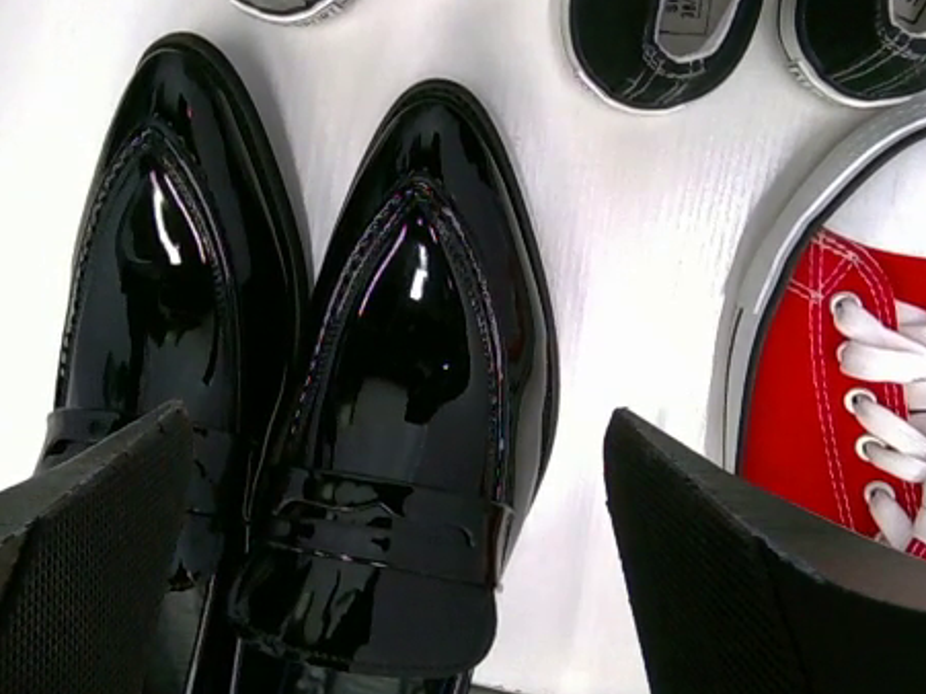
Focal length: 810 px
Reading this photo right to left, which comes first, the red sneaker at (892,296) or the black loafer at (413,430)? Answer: the red sneaker
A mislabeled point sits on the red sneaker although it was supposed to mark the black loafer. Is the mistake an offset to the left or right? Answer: right
